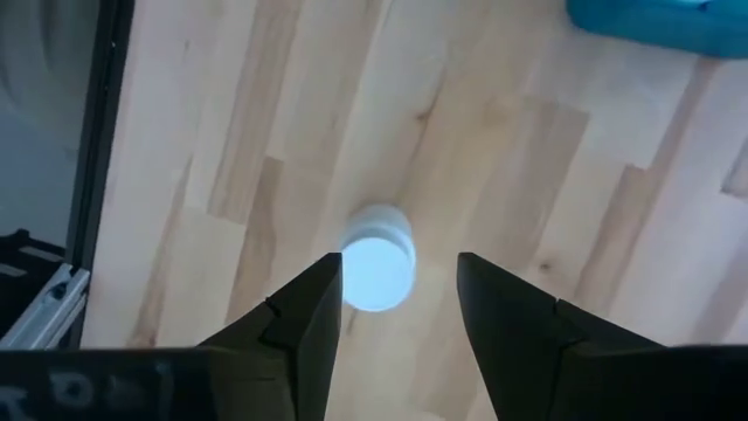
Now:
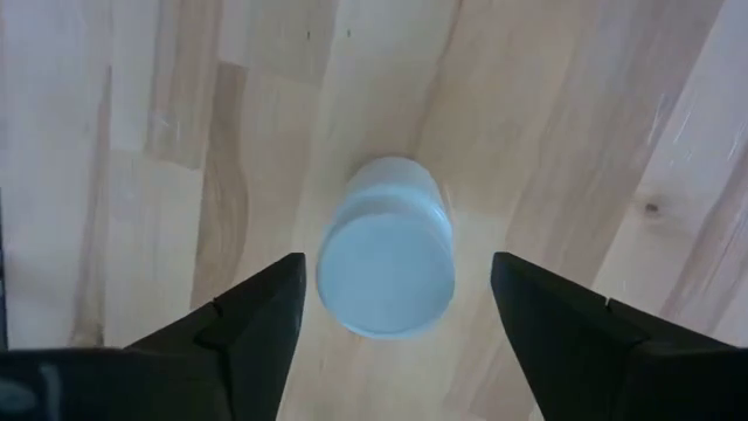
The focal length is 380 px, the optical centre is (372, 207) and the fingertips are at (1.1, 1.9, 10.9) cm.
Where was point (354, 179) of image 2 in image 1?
[355, 217]
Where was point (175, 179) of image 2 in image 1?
[226, 229]
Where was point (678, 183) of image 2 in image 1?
[561, 252]
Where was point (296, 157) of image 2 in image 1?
[311, 218]
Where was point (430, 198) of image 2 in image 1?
[406, 236]
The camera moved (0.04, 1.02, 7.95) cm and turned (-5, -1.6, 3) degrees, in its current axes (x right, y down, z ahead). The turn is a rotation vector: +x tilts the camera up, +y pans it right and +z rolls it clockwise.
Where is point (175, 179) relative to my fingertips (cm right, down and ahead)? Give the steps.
In image 1: (226, 229)
Lens distortion: small
Without the rotation = (226, 229) rotated by (5, 1.6, -3) degrees = (239, 203)
Shift in x = 239 − 175 = 64 px
Pixels from centre = 239 − 372 = -133 px
Depth = (focal length × move right − pixels from centre × move ahead) ÷ shift = (380 × 0.04 − (-133) × 7.95) ÷ 64 = (15.2 − (-1057.35)) ÷ 64 = 1072.55 ÷ 64 = 16.8 cm
Right of the camera = (x − centre x) × depth ÷ focal length = (175 − 372) × 16.8 ÷ 380 = -8.7 cm
Down from the camera = (y − centre y) × depth ÷ focal length = (179 − 207) × 16.8 ÷ 380 = -1.2 cm
From the fingertips = (right, down, depth) − fingertips = (-8.7, -1.2, 16.8) − (1.1, 1.9, 10.9) = (-9.8, -3.1, 5.9) cm
If I closed now, would that point be between the fingertips? no
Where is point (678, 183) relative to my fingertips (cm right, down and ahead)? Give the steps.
In image 1: (561, 252)
Lens distortion: small
Without the rotation = (561, 252) rotated by (5, 1.6, -3) degrees = (575, 209)
Shift in x = 575 − 678 = -103 px
Pixels from centre = 575 − 372 = 203 px
Depth = (focal length × move right − pixels from centre × move ahead) ÷ shift = (380 × 0.04 − 203 × 7.95) ÷ (-103) = (15.2 − 1613.85) ÷ (-103) = -1598.65 ÷ (-103) = 15.5 cm
Right of the camera ≈ 12.7 cm
Down from the camera ≈ -1.0 cm
From the fingertips = (right, down, depth) − fingertips = (12.7, -1.0, 15.5) − (1.1, 1.9, 10.9) = (11.6, -2.9, 4.6) cm
If I closed now, would that point be between the fingertips? no
